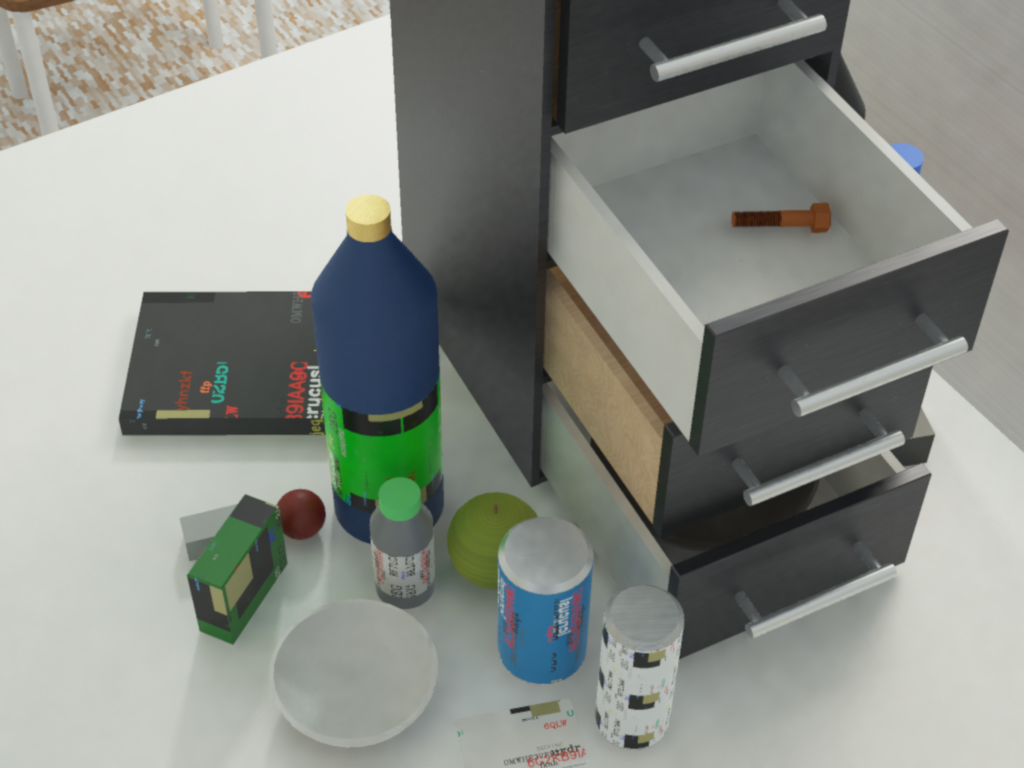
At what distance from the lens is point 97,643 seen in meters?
1.234

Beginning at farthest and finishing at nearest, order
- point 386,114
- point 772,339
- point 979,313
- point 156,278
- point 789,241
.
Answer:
point 386,114 → point 156,278 → point 789,241 → point 979,313 → point 772,339

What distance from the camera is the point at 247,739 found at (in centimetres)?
118.1

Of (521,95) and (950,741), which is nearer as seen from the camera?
(521,95)

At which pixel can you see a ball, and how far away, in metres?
(301,514), 1.273 metres

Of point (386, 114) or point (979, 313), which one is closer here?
point (979, 313)

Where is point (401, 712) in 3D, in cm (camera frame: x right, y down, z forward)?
(-7.9, 23.5, 118.8)

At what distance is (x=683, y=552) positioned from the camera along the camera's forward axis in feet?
4.211

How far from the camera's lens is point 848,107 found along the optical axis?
1.137 meters

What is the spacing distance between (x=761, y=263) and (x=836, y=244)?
0.059 m

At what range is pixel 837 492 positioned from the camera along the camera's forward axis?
132.2cm

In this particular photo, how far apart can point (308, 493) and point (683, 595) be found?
31.2cm

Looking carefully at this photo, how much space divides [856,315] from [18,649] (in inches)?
26.01

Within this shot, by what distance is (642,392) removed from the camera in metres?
1.235

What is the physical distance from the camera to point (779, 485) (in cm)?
110.2

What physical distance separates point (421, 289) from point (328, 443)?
0.173m

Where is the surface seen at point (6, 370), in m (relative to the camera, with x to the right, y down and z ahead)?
(-0.433, -0.012, 1.420)

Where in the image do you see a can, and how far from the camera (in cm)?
[638,665], 109.4 cm

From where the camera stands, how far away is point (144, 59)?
315.9 cm
